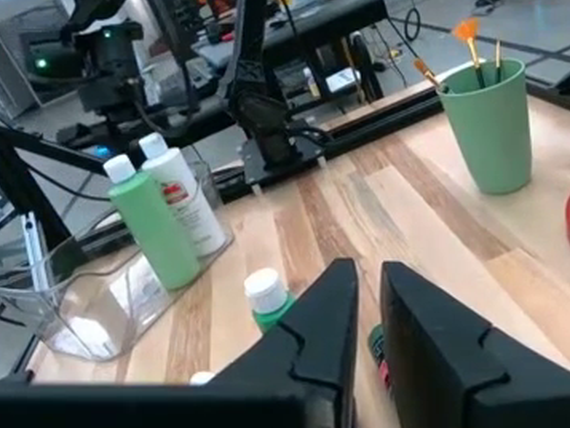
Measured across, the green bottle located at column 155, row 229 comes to 0.049 metres.
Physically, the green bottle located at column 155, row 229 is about 0.170 metres in length.
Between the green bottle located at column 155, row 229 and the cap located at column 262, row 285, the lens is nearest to the cap.
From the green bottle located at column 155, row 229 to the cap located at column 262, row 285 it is 0.256 metres.
